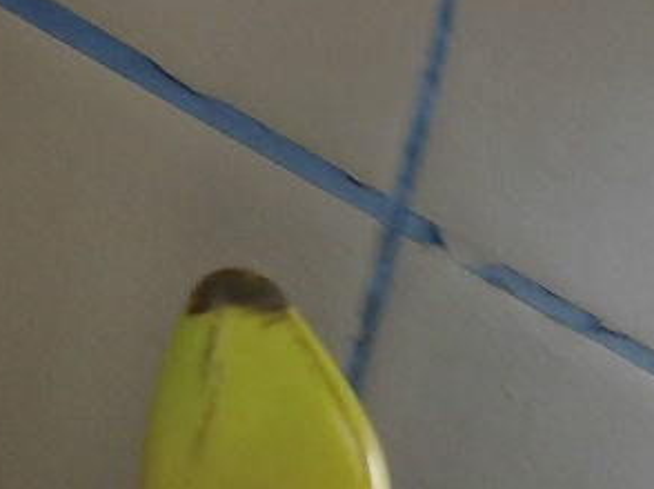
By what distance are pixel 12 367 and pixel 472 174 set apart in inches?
8.06

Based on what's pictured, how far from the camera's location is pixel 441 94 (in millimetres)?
408

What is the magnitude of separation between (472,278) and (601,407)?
0.10m

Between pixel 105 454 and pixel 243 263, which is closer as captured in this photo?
pixel 105 454

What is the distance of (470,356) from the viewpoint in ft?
1.39

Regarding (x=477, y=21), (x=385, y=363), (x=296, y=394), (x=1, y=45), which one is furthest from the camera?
(x=477, y=21)

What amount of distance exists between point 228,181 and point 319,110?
4.8cm

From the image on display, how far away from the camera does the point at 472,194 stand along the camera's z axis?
1.383 ft

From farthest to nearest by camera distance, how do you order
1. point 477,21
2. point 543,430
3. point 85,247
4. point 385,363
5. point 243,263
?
point 543,430
point 477,21
point 385,363
point 243,263
point 85,247

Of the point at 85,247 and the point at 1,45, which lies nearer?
the point at 1,45

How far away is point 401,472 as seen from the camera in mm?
399

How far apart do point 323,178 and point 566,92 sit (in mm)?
141

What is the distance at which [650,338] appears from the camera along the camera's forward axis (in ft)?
1.64

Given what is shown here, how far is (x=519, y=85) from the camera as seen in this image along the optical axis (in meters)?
0.44

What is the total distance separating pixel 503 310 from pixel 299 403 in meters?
0.31

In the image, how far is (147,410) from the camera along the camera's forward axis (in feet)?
1.07

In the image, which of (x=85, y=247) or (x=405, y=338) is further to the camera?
(x=405, y=338)

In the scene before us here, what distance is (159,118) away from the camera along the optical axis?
0.33 m

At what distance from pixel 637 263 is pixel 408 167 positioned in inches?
5.84

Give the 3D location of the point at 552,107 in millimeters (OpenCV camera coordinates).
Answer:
(95, -58, 453)

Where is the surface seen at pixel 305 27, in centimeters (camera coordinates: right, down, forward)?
(-0.7, -7.7, 36.3)

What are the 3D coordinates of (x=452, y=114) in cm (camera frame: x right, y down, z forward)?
(4.9, -5.1, 41.3)

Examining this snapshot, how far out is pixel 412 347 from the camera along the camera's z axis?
40.1cm
